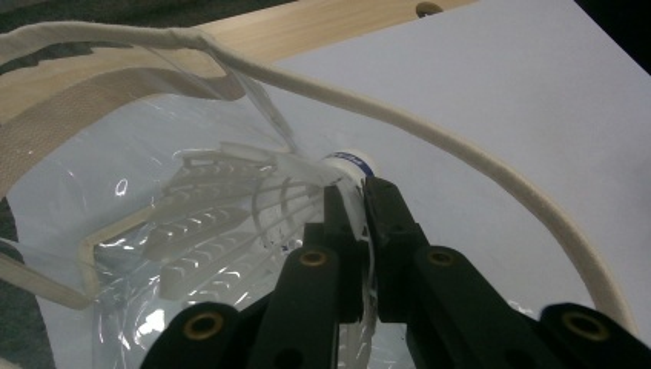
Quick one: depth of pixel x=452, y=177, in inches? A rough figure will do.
15
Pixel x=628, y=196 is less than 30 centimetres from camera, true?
no
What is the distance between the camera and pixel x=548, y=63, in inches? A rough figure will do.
19
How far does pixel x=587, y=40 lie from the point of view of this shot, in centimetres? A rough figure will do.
51
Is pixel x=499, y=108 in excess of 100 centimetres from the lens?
no
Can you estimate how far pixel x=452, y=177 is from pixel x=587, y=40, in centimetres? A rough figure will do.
37
